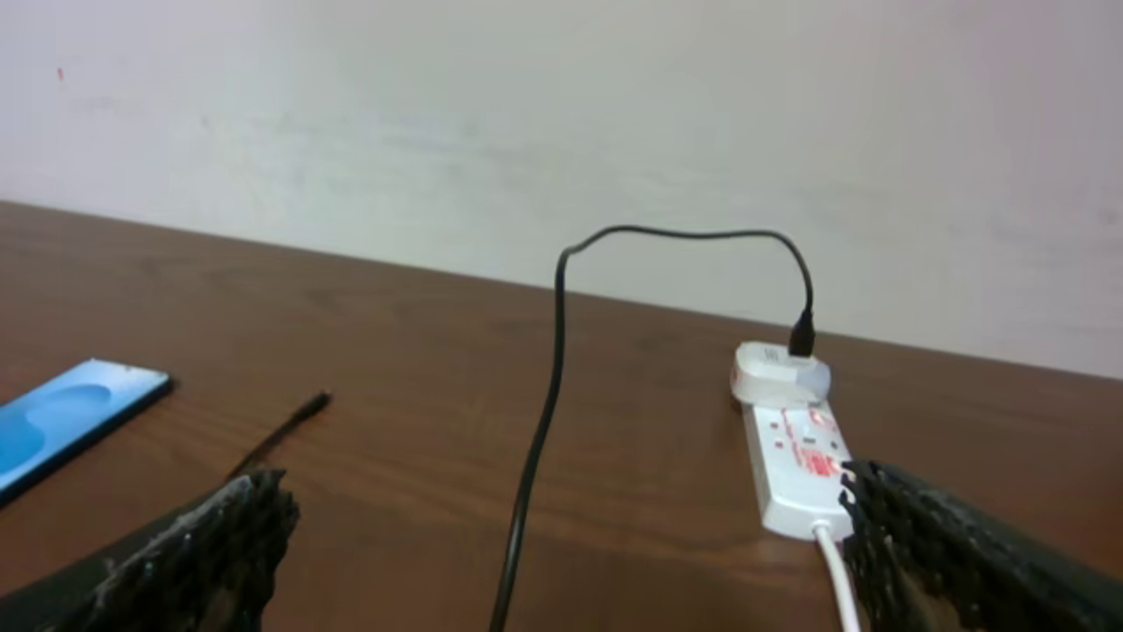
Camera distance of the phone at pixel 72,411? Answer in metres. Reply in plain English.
The depth of the phone at pixel 72,411 is 0.373 m.
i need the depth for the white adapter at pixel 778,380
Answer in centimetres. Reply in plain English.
The camera is separated from the white adapter at pixel 778,380 by 41.4 cm.
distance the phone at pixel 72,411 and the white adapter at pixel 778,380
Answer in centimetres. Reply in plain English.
The distance from the phone at pixel 72,411 to the white adapter at pixel 778,380 is 48.3 cm.
